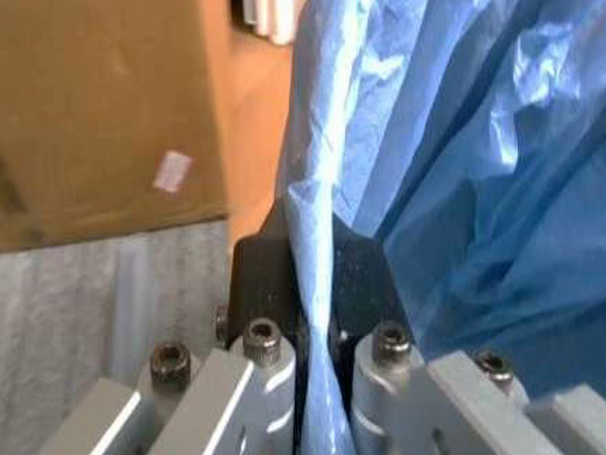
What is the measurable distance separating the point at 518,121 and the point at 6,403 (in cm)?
51.9

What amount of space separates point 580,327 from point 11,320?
557 mm

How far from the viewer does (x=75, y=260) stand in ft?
1.82

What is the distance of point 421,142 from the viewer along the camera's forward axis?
0.20 m

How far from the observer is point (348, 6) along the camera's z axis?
12.0 cm

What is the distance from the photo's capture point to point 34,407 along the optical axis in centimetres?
46.1

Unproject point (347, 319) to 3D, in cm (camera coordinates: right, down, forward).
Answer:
(0.9, 1.5, 10.1)

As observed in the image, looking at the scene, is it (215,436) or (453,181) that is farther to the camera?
(453,181)

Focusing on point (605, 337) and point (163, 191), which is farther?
point (163, 191)

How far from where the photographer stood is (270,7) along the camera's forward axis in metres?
0.76

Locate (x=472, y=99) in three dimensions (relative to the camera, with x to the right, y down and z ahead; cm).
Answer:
(7.2, -4.1, 20.1)

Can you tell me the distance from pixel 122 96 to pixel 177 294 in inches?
7.32

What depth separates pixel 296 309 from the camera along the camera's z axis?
0.11 m

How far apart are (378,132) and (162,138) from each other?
36.8cm

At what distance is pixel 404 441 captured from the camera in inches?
3.48

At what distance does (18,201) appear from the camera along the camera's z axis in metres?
0.50

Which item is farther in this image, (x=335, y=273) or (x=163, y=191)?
(x=163, y=191)

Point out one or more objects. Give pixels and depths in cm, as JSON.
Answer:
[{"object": "baggy light-blue liner", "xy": [491, 139], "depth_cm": 20.1}]
